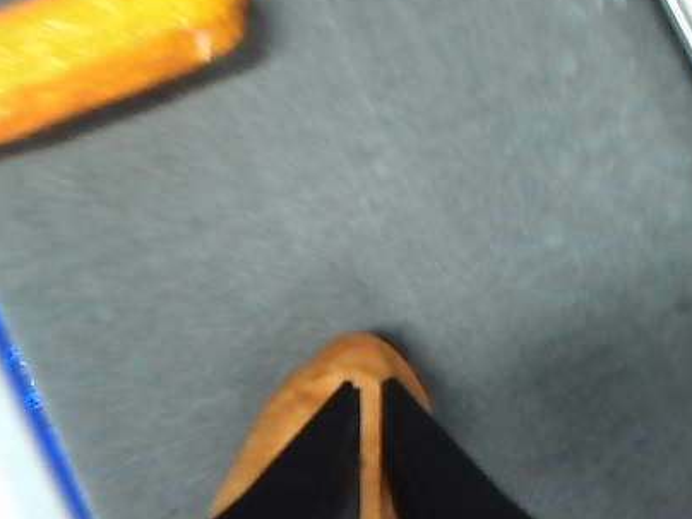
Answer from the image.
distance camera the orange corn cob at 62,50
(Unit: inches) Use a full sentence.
From where the picture was taken, the orange corn cob at 62,50 is about 11 in away.
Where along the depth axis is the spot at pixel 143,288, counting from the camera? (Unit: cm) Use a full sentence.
Along the camera's viewing axis, the spot at pixel 143,288 is 31 cm out.
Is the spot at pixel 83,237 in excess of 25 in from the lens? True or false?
false
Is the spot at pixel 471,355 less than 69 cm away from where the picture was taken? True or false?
true
